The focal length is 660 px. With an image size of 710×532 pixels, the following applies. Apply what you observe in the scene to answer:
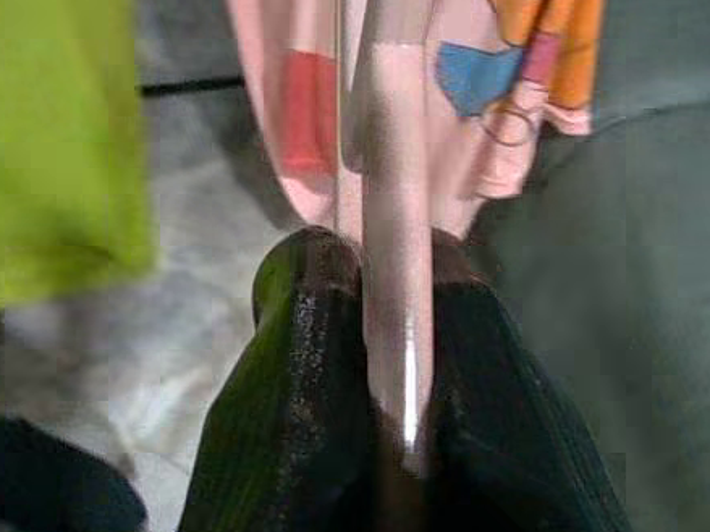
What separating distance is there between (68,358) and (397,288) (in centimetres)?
82.7

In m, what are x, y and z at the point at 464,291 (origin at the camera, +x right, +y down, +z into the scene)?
(0.012, 0.003, 0.072)

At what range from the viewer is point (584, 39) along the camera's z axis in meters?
0.415

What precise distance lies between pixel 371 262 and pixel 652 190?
44.9 cm

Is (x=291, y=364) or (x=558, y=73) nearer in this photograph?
(x=291, y=364)

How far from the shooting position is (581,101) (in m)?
0.458

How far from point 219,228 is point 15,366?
1.001 ft

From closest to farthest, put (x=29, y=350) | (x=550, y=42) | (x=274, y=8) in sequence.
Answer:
(x=550, y=42) < (x=274, y=8) < (x=29, y=350)

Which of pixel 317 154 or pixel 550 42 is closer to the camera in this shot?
pixel 550 42

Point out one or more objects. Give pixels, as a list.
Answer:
- pink hanger (388, 170)

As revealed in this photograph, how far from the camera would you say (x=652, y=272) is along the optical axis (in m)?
0.448

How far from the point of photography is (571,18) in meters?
0.398

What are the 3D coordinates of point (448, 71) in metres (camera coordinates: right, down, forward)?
(0.063, -0.131, 0.440)

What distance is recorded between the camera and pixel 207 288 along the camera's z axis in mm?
849

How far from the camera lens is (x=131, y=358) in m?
0.806

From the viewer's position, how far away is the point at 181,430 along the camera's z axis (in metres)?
0.770

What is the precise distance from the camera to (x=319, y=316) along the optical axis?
69mm

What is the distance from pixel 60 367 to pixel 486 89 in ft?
2.047
